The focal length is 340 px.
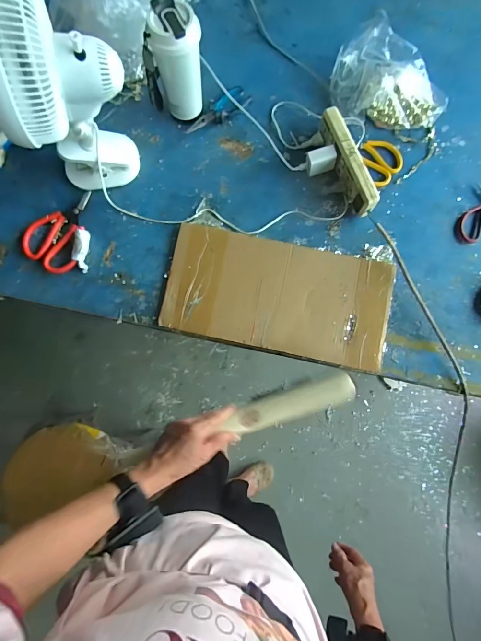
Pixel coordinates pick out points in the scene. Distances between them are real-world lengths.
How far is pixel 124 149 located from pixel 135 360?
83.4 centimetres

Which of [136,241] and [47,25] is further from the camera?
[136,241]

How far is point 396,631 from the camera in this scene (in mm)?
1169

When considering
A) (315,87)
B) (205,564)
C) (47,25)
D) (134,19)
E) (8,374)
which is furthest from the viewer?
(8,374)

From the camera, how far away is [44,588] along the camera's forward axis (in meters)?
0.344

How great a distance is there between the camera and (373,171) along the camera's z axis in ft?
2.332

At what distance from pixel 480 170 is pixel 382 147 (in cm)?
20.9

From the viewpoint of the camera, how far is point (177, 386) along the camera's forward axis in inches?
52.08

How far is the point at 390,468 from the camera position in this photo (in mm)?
1284

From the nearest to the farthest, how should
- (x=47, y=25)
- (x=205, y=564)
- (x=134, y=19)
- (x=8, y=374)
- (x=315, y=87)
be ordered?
(x=205, y=564), (x=47, y=25), (x=134, y=19), (x=315, y=87), (x=8, y=374)

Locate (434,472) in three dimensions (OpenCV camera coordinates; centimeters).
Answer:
(71.3, 55.7, 127.3)

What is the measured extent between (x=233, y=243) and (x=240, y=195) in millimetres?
109

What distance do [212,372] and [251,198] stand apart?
0.781 meters

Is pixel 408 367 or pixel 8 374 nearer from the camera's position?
pixel 408 367

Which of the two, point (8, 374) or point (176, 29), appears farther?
point (8, 374)

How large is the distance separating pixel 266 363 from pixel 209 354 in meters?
0.227

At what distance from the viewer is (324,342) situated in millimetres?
647

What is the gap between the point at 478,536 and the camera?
1223 millimetres

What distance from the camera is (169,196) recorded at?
2.290 ft

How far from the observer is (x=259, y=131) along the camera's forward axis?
28.20 inches

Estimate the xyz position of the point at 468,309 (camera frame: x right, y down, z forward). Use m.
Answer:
(0.433, -0.020, 0.661)

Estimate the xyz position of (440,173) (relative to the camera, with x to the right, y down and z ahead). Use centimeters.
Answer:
(41.1, -30.2, 71.4)

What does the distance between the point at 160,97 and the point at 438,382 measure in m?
0.753
